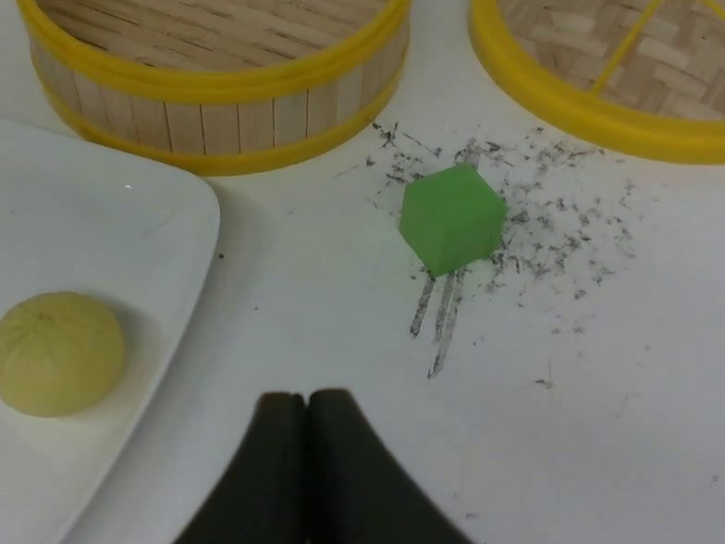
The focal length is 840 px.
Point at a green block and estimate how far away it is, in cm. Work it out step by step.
Position in the image: (455, 211)
Edge pixels: (405, 238), (500, 197)
Size in pixels = √((500 - 405)² + (238 - 197)²) = 103 px
Real size ≈ 4.9 cm
Distance = focal length · real size / size in pixels = 840 · 4.9 / 103 = 40.0 cm
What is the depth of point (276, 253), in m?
0.414
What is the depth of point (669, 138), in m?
0.438
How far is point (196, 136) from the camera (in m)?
0.423
